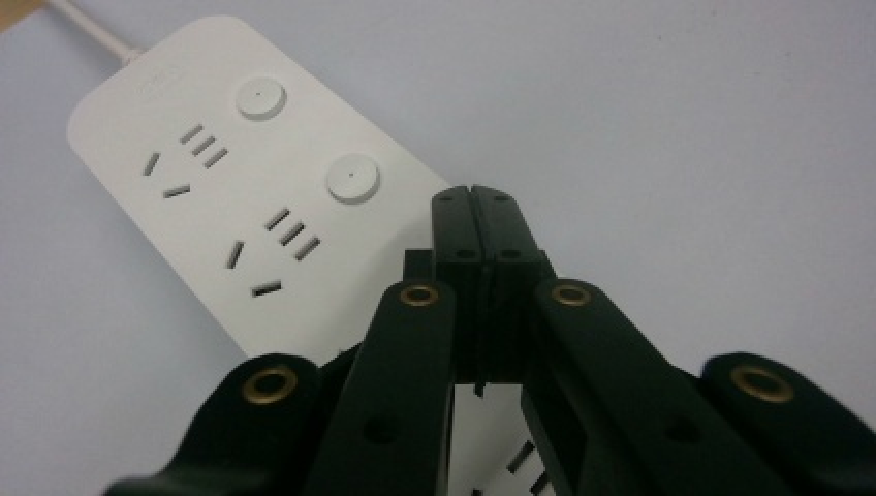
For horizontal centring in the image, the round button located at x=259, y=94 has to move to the right.
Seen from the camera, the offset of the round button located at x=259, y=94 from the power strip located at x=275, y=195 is 1 cm left, 3 cm up and 1 cm forward.
